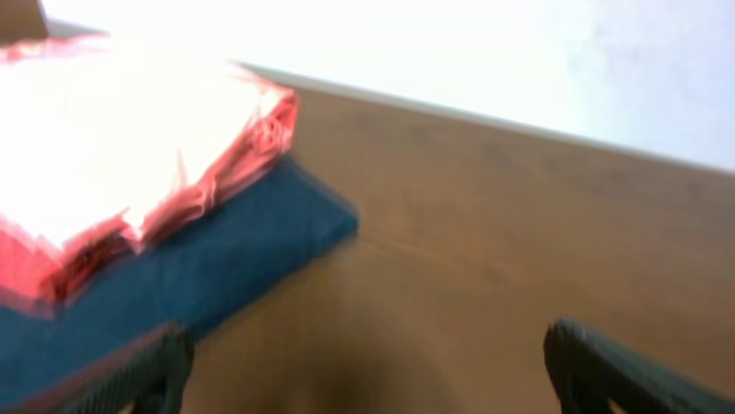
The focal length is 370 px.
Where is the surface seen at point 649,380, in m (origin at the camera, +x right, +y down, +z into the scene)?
(0.048, 0.029, 0.063)

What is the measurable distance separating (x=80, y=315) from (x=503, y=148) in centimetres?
52.1

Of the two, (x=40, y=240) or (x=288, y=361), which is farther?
(x=288, y=361)

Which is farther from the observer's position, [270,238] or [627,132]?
[627,132]

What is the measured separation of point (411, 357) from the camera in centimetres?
28.0

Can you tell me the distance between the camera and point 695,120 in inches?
23.16

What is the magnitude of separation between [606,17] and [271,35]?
1.590 feet

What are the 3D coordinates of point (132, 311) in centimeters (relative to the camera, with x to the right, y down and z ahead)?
(-13.4, 5.8, 20.9)

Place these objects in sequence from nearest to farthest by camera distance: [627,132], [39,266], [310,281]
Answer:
1. [39,266]
2. [310,281]
3. [627,132]

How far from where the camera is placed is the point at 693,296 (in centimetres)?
38.8

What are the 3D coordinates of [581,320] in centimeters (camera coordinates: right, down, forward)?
(19.2, 10.2, 33.7)

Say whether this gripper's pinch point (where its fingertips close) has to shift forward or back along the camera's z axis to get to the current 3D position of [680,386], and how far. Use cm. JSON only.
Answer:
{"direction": "back", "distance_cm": 3.5}

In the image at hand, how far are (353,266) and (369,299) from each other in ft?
0.120

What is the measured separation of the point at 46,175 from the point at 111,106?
0.057 meters

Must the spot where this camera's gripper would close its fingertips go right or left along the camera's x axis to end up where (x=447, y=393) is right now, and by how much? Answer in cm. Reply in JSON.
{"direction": "right", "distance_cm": 5.6}

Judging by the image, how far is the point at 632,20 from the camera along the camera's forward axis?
51.1 centimetres

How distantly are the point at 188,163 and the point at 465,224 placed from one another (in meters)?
0.282

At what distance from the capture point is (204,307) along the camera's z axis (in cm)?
23.8

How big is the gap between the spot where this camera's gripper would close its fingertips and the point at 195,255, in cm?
17.9

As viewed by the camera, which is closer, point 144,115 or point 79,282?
point 79,282

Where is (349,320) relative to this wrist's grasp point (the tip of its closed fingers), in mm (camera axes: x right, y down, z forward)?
(-15, 55, 199)

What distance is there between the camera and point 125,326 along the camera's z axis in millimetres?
205

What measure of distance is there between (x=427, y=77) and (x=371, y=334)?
1.432 feet

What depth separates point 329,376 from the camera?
0.846 ft

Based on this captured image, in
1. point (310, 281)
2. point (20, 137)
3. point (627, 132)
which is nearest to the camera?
point (20, 137)

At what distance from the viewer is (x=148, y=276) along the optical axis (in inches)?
8.69

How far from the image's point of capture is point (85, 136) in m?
0.217
